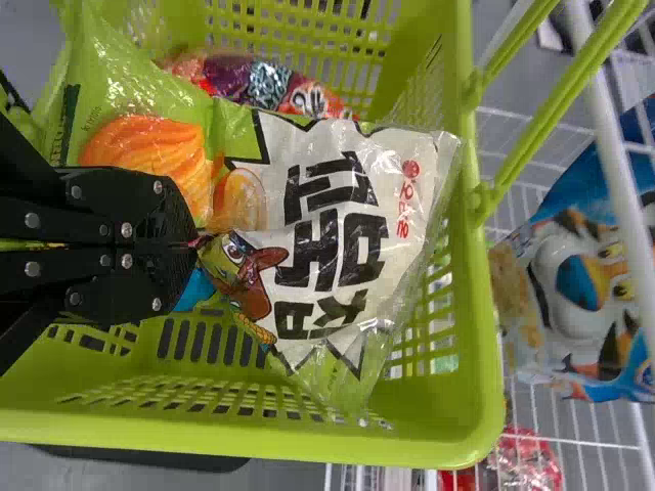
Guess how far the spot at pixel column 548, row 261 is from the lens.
around 41.4 centimeters
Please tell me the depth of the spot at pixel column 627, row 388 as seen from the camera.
around 34.9 centimeters
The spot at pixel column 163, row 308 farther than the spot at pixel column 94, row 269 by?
around 3.7 centimeters
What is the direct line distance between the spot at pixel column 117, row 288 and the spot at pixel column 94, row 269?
around 1.4 centimeters
